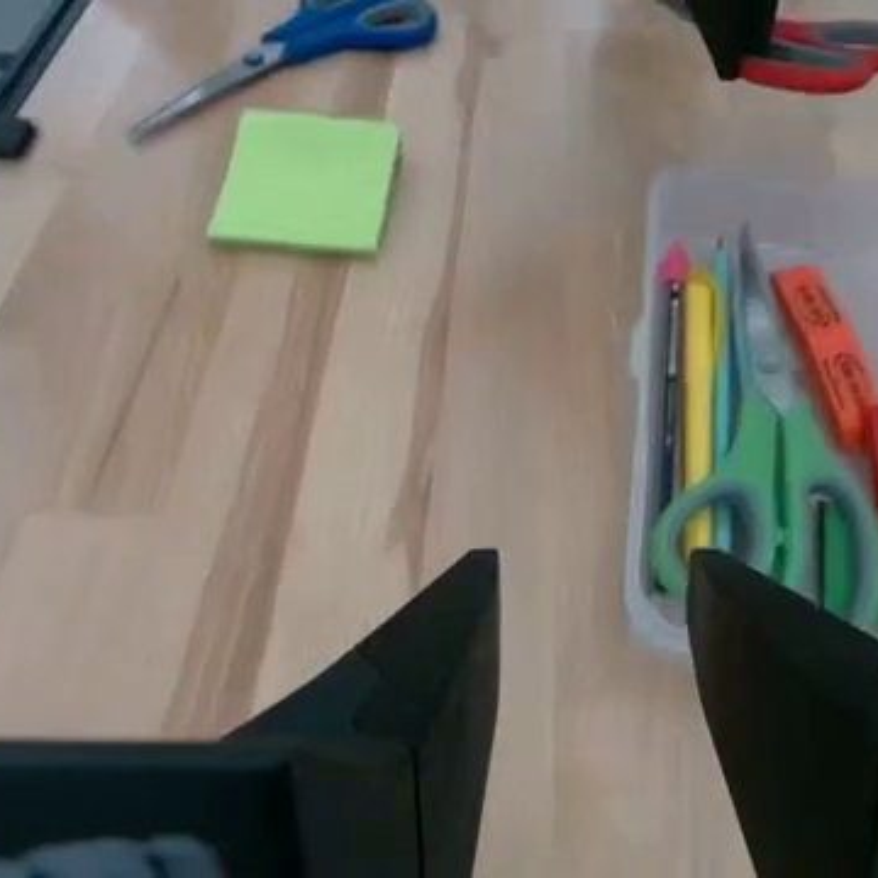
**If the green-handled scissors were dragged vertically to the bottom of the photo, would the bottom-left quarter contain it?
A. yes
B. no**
B.

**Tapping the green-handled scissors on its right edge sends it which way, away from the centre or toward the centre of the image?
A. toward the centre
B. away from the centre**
A.

